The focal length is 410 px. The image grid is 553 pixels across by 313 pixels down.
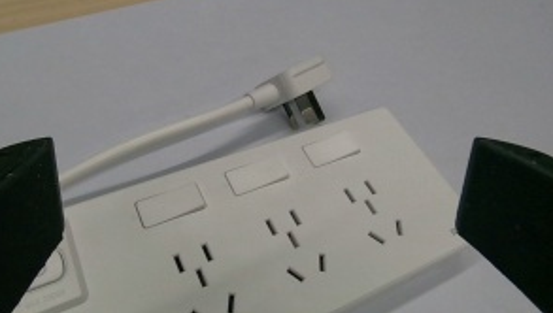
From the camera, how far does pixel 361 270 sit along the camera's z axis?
182 mm

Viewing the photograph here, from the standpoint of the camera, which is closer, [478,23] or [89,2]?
[89,2]

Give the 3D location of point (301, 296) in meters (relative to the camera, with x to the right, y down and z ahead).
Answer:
(0.009, 0.057, 0.170)

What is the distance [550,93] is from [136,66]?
0.297 metres

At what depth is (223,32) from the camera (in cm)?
28.8

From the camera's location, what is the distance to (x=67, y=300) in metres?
0.148

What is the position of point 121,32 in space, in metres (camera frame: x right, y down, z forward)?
(-0.106, -0.085, 0.270)

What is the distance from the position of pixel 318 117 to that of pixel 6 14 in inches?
9.76

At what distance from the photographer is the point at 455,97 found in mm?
296

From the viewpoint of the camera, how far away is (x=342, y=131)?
0.733ft

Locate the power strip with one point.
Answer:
[276, 242]

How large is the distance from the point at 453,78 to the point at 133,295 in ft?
0.857

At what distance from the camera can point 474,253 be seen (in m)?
0.229

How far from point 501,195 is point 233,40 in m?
0.229

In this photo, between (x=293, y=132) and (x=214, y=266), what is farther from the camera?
(x=293, y=132)

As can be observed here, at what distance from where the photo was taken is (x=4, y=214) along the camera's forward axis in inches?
2.58

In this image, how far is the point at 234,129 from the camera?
9.53 inches

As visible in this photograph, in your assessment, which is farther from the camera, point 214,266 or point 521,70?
point 521,70

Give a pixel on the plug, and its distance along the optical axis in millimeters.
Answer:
[299, 87], 226 millimeters
